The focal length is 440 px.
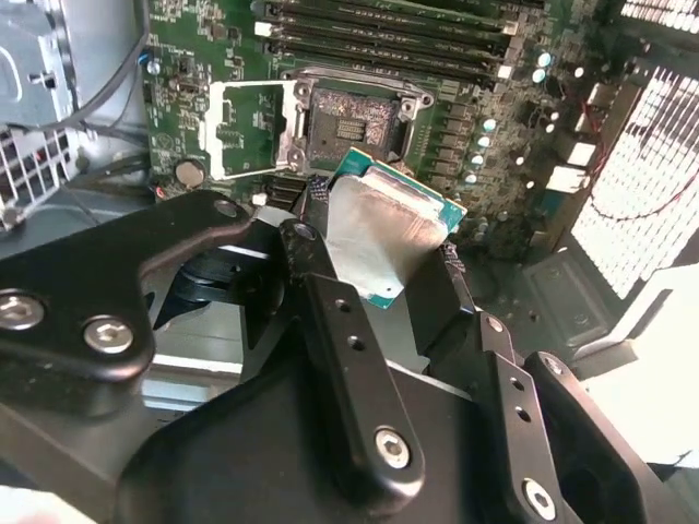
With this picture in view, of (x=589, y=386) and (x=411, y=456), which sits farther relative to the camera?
(x=589, y=386)

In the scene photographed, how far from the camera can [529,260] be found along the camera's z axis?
0.353 meters

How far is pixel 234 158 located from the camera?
0.319 m

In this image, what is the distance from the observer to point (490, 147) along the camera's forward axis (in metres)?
0.309

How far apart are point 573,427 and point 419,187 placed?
3.13 inches

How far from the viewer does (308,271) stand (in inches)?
3.83

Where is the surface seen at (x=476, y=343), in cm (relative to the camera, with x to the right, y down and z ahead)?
(3.3, 2.1, 11.0)

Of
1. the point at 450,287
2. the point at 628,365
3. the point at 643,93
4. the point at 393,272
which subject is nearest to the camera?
the point at 450,287

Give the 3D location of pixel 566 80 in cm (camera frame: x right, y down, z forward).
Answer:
(14.2, -11.7, 27.8)

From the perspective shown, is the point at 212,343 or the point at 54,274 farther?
the point at 212,343

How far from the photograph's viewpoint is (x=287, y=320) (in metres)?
0.092

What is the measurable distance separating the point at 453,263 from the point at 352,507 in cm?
9.8

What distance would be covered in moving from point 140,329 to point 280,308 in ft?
0.120

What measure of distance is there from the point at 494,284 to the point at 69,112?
0.299m

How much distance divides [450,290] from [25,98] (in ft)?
0.750

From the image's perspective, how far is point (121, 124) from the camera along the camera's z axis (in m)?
0.321

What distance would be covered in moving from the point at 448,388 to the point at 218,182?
281 mm

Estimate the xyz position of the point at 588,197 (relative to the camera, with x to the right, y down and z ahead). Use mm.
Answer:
(162, -42, 290)

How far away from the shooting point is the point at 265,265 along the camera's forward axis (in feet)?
0.351

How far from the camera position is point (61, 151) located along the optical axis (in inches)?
12.31

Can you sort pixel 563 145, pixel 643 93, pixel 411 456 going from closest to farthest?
pixel 411 456 < pixel 643 93 < pixel 563 145

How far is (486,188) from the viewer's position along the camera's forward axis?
32.8 cm

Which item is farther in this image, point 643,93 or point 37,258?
point 643,93
